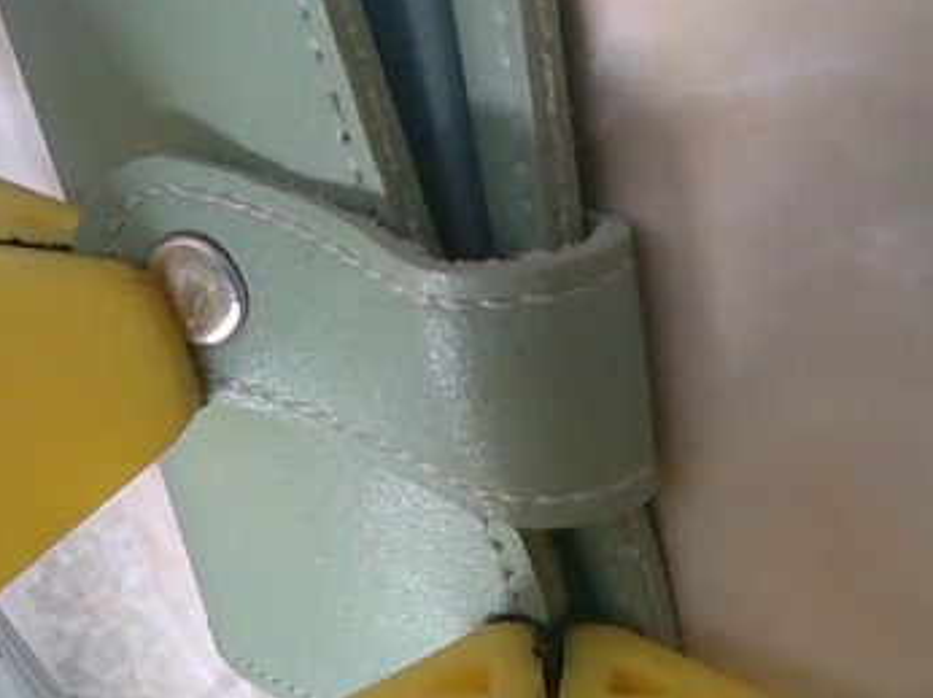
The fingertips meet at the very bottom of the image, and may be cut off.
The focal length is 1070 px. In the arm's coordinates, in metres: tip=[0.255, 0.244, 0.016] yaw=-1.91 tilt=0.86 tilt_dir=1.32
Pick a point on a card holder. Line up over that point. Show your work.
Card holder: pixel (419, 28)
Going straight down, the gripper lands at: (631, 630)
Gap right in the image ≈ -0.014 m
Gap up in the image ≈ 0.055 m
Image right, in the arm's axes = (cos(yaw), sin(yaw)) = (cos(-1.91), sin(-1.91)) = (-0.333, -0.943)
Image up, in the arm's axes = (-sin(yaw), cos(yaw)) = (0.943, -0.333)
Move = gap right · image right + gap up · image up = -0.014 · (-0.333, -0.943) + 0.055 · (0.943, -0.333) = (0.057, -0.005) m
Target = tip + move = (0.255, 0.244) + (0.057, -0.005) = (0.312, 0.239) m
Distance to move = √(0.057² + (-0.005)²) = 0.057 m
Already lined up (within 0.02 m)? 0.057 ≥ 0.02, so no
